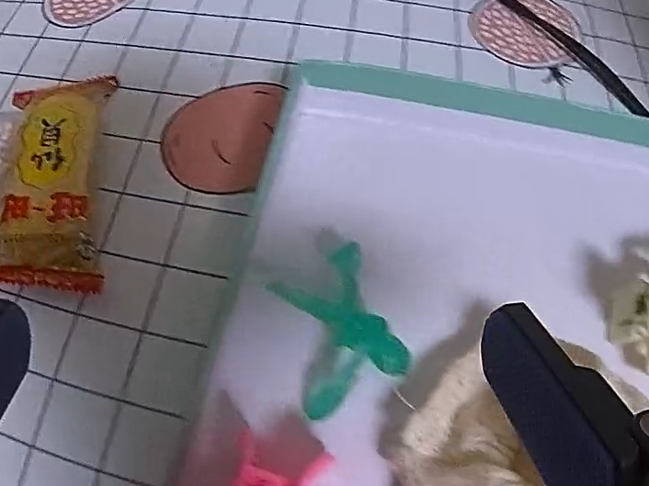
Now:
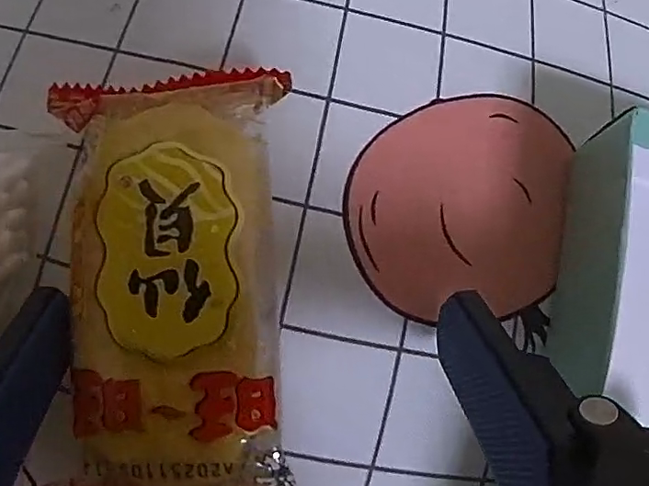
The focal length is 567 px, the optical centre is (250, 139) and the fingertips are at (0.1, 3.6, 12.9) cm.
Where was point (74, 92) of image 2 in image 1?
[24, 93]
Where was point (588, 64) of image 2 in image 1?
[328, 61]
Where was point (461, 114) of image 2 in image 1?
[235, 93]
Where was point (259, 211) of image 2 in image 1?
[95, 131]
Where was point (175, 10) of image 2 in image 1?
[91, 60]
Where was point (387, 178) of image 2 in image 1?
[186, 125]
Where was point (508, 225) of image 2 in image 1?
[255, 144]
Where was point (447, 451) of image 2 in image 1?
[209, 260]
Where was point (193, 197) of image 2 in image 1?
[63, 124]
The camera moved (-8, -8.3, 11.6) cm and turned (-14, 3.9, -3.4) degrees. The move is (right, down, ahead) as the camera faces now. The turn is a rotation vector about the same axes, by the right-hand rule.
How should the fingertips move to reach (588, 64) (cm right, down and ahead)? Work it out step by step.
Same point in image 1: (328, 61)
Lens distortion: too large to triangulate
Depth ≈ 15.3 cm
Right of the camera ≈ 10.5 cm
Down from the camera ≈ -2.3 cm
From the fingertips = (right, down, depth) - fingertips = (10.5, -2.3, 15.3) - (0.1, 3.6, 12.9) = (10.4, -5.9, 2.4) cm
Between the fingers? no
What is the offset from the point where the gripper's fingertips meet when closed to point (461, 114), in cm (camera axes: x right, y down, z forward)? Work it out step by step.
Same point in image 1: (235, 93)
Lens distortion: small
Corrected for the turn = (235, 93) rotated by (14, -3.9, 3.4) degrees = (201, -55)
Shift in x = 201 - 461 = -260 px
Pixels from centre = 201 - 250 = -49 px
Depth = (focal length * move right - pixels from centre * move ahead) / shift = (567 * (-8) - (-49) * 11.6) / (-260) = (-4536 - (-568.4)) / (-260) = -3967.6 / (-260) = 15.3 cm
Right of the camera ≈ 6.0 cm
Down from the camera ≈ -0.7 cm
From the fingertips = (right, down, depth) - fingertips = (6.0, -0.7, 15.3) - (0.1, 3.6, 12.9) = (5.9, -4.3, 2.4) cm
Between the fingers? no
